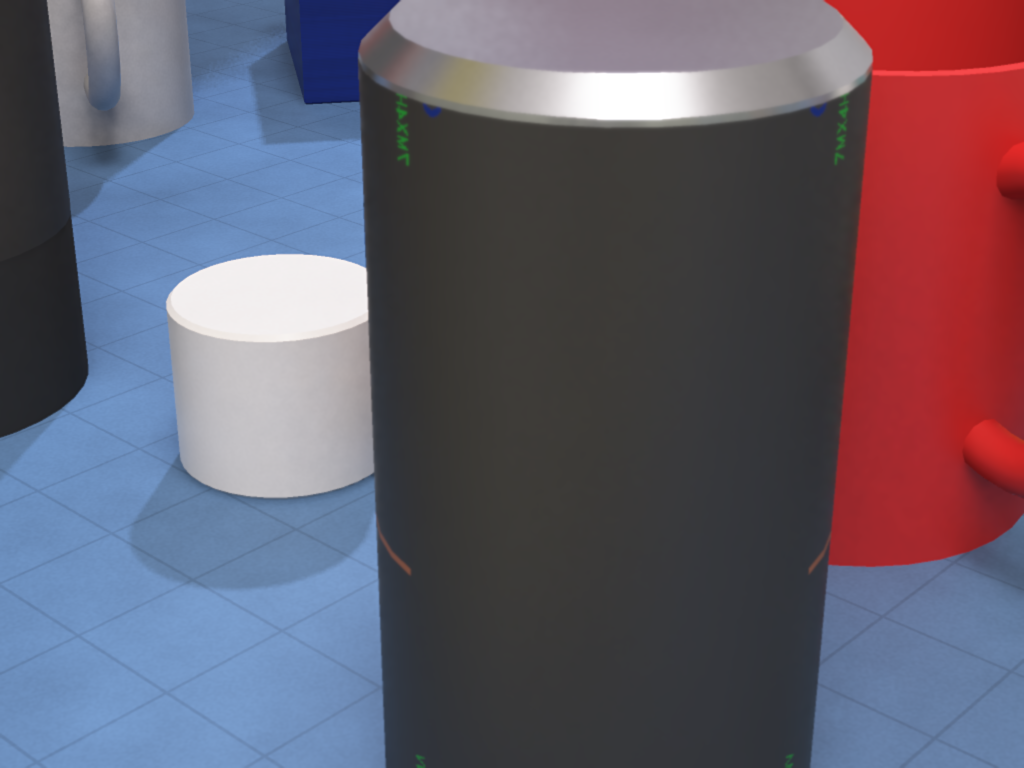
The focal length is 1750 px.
proximity winner pixel column 840, row 206 vs pixel column 338, row 491: Pixel column 840, row 206.
pixel column 870, row 621 range from camera: 318mm.
pixel column 424, row 147-to-pixel column 989, row 89 depth gap: 89mm.
pixel column 840, row 206 to the cylinder at column 273, row 375 dist: 158mm.
direct distance pixel column 902, row 440–pixel column 989, row 89: 67mm.
point-to-point distance pixel column 345, row 638–pixel column 338, row 491: 55mm.
distance from camera to the cylinder at column 273, row 375: 346mm.
